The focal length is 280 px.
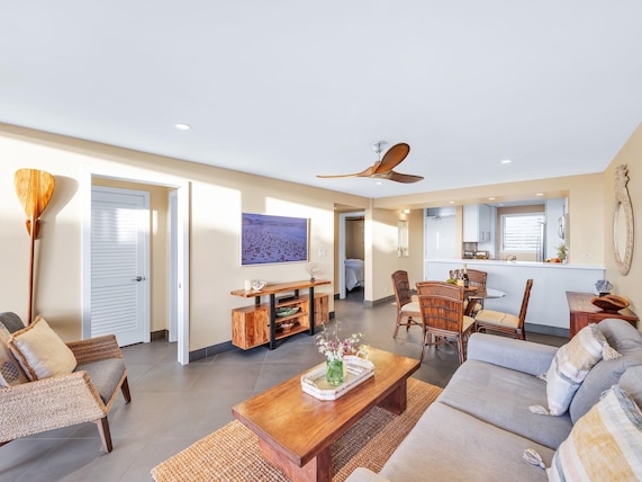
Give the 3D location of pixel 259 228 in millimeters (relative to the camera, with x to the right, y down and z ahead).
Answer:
(-893, -188, 4006)

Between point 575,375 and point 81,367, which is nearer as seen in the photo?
point 575,375

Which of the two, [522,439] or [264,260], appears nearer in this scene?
[522,439]

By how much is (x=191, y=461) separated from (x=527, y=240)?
8.63 metres

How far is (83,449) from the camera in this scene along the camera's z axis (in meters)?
1.91

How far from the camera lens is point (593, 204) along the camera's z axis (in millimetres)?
4012

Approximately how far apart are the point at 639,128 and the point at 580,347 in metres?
2.01

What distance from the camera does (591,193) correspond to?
402 centimetres

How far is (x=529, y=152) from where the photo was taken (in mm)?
3082

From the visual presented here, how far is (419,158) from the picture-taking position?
3.22 metres

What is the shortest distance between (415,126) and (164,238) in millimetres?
3591

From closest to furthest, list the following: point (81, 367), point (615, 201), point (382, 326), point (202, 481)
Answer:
point (202, 481), point (81, 367), point (615, 201), point (382, 326)

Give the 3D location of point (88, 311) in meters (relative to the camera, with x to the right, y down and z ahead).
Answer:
(-2.19, 0.66, 2.59)

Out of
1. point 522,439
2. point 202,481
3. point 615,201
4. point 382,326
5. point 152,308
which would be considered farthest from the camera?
point 382,326

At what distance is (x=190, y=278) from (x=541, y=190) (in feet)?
17.0

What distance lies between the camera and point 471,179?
434 centimetres

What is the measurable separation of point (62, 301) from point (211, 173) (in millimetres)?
1977

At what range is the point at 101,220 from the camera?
3521 mm

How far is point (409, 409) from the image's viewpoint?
2364 mm

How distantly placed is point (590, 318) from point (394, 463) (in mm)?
2397

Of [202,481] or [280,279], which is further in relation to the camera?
[280,279]

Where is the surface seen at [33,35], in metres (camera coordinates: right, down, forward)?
(-1.35, -0.96, 1.29)

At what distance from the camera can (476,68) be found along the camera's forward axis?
5.16 feet
